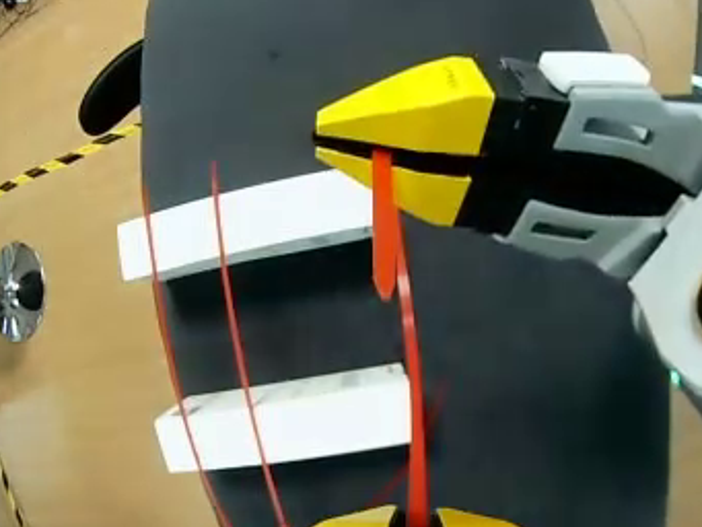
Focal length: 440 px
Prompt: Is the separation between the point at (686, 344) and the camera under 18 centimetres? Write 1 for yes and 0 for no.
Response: 1

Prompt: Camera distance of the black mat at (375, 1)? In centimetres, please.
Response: 54.9 centimetres

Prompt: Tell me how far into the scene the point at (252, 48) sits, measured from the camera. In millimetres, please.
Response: 551 millimetres

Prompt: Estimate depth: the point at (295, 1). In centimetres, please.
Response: 55.3 centimetres

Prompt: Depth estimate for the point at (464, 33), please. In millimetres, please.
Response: 543 millimetres

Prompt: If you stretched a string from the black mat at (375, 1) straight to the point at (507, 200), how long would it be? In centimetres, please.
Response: 55.3 centimetres

